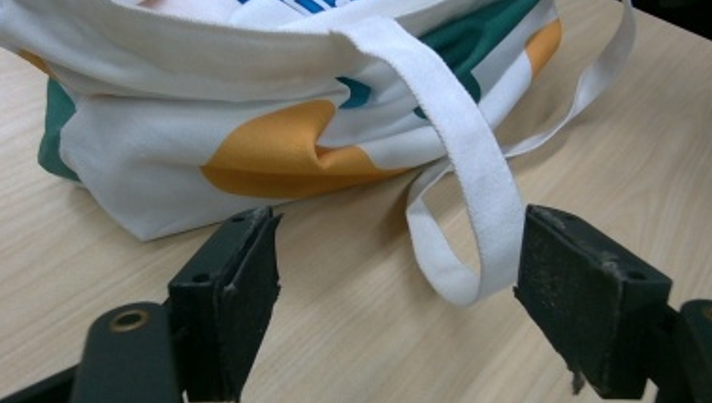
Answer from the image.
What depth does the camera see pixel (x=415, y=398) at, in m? 0.170 m.
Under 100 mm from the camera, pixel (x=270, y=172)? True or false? false
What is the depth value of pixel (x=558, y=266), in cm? 8.4 cm or so.
